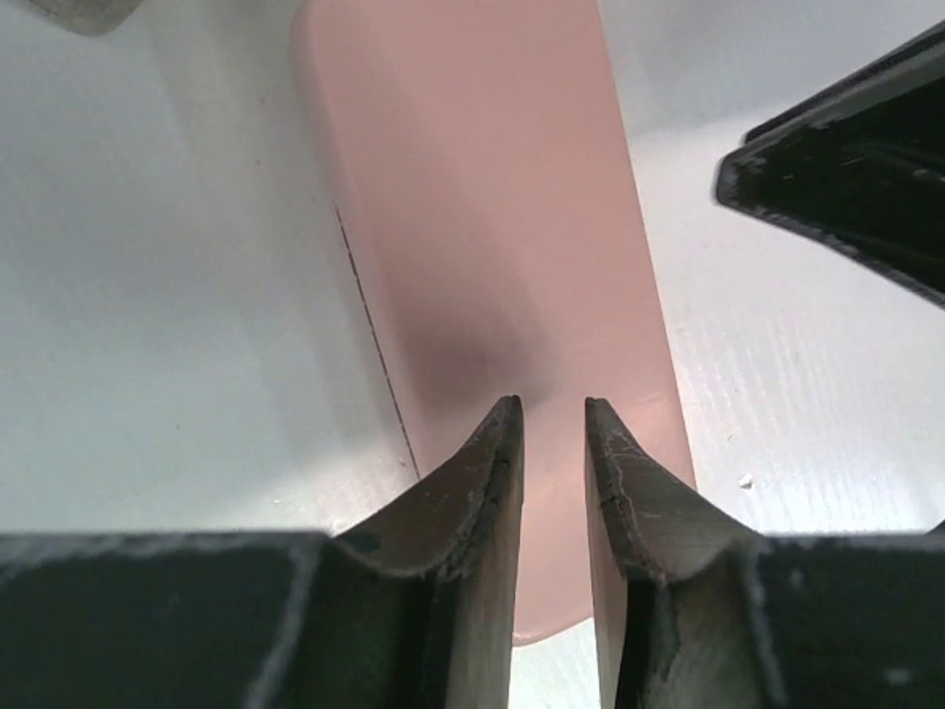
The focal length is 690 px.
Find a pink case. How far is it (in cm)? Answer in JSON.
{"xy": [451, 54], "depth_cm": 14.5}
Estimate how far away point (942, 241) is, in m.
0.142
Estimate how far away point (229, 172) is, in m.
0.156
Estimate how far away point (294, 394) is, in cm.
16.7
